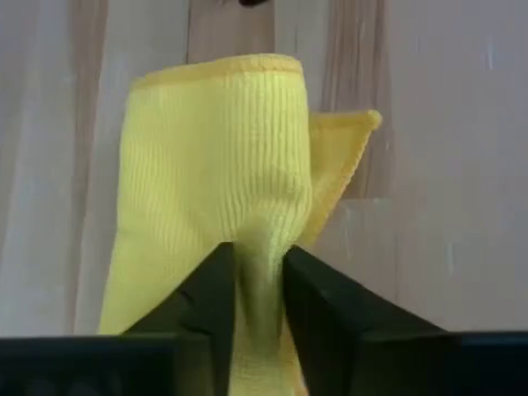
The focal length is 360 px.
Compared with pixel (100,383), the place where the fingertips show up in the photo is higher.
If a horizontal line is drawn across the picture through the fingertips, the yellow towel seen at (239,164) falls above it.
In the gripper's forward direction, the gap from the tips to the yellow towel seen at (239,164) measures 9 mm.
